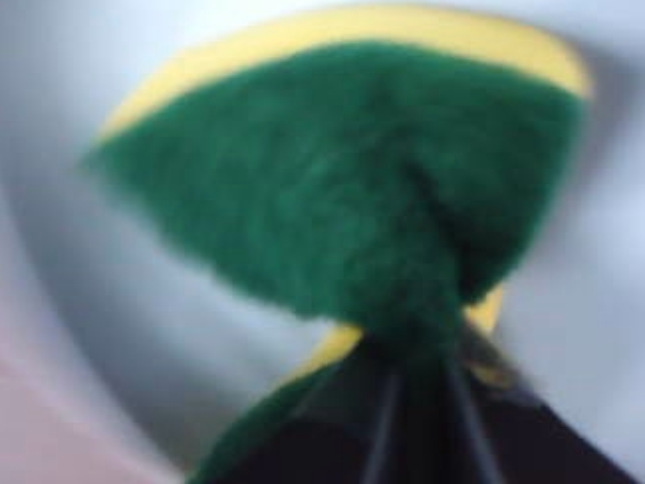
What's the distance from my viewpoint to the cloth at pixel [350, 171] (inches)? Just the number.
7
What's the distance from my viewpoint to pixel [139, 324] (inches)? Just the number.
8
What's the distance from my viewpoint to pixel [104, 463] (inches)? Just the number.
8
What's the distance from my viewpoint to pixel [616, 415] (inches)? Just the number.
8
